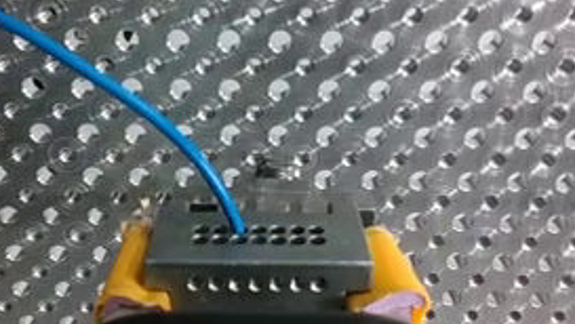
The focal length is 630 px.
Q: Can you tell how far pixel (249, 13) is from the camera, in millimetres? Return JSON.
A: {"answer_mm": 243}
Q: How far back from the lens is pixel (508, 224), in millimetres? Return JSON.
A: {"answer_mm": 281}
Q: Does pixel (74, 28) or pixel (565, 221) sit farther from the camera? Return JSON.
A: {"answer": "pixel (565, 221)"}
